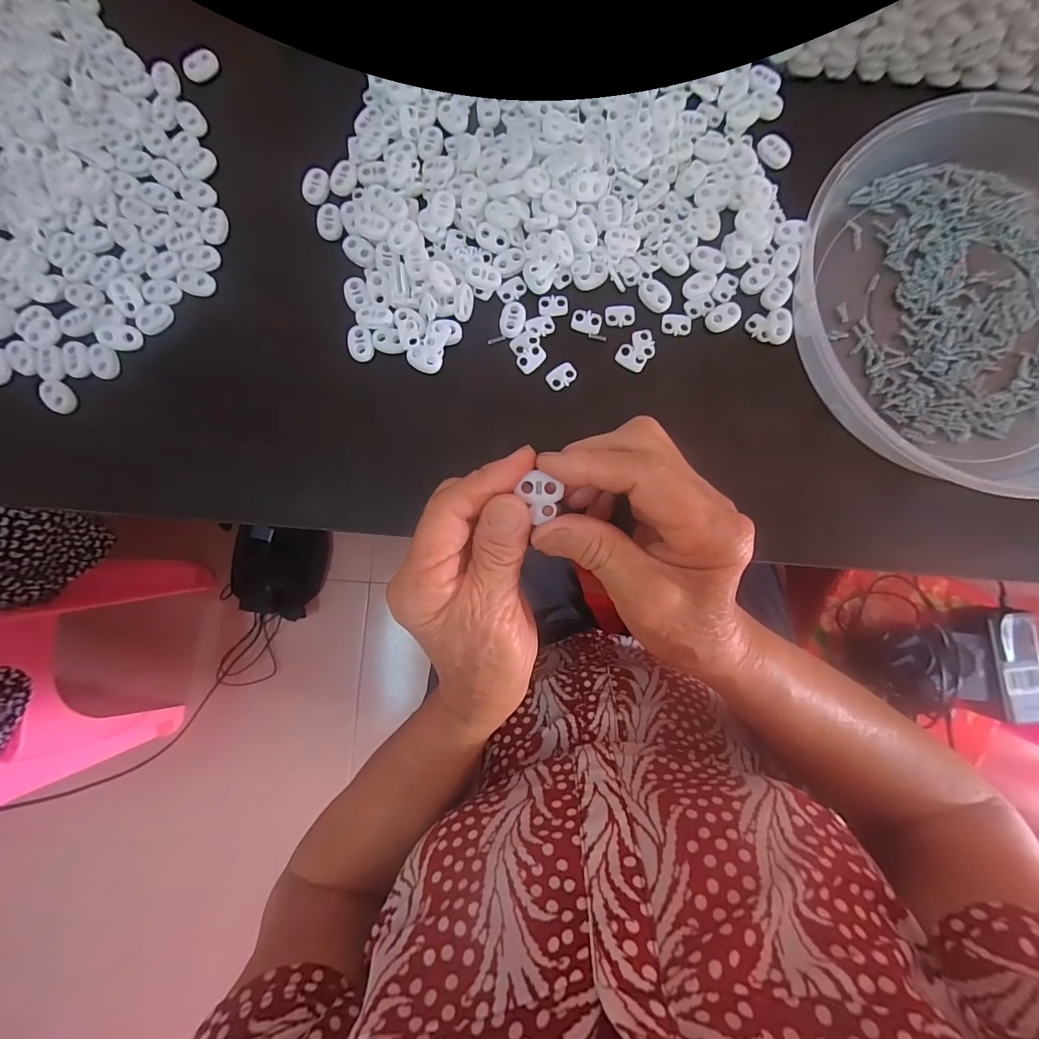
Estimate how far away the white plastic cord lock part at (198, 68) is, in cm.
28.9
